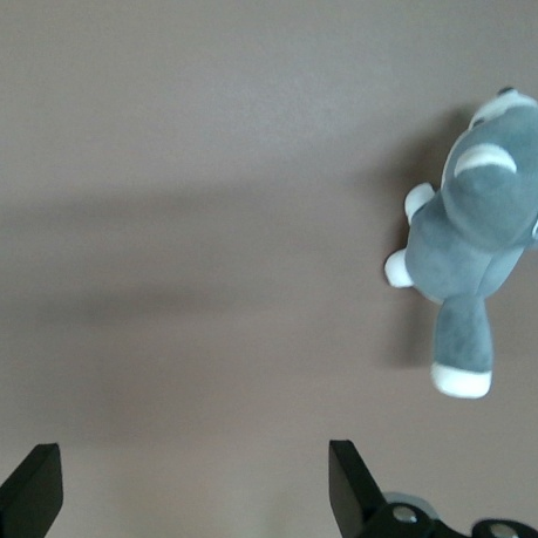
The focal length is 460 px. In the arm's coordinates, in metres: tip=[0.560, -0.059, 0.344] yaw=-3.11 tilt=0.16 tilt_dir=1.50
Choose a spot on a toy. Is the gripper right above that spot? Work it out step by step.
Toy: pixel (521, 170)
Spot straight below the gripper: (217, 251)
Error right in the picture: about 0.228 m
Error up in the picture: about 0.090 m
Picture right, in the arm's axes = (cos(yaw), sin(yaw)) = (cos(-3.11), sin(-3.11)) = (-1.000, -0.032)
Picture up, in the arm's axes = (-sin(yaw), cos(yaw)) = (0.032, -1.000)
Move = error right * picture right + error up * picture up = 0.228 * (-1.000, -0.032) + 0.090 * (0.032, -1.000) = (-0.225, -0.097) m
Goal = tip + move = (0.560, -0.059) + (-0.225, -0.097) = (0.335, -0.156) m
Distance to move = sqrt((-0.225)^2 + (-0.097)^2) = 0.245 m
Lined up (within 0.02 m)? 0.245 >= 0.02, so no
